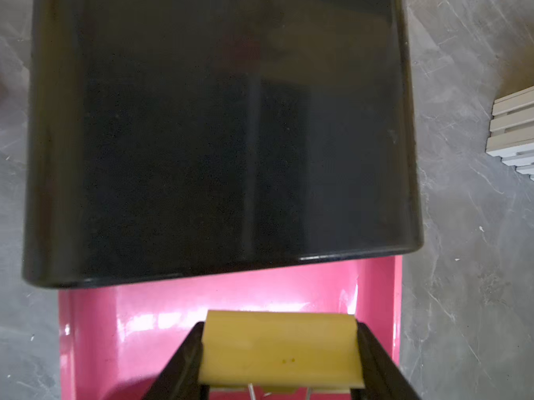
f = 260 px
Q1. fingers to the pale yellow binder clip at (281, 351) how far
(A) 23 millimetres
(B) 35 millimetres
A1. A

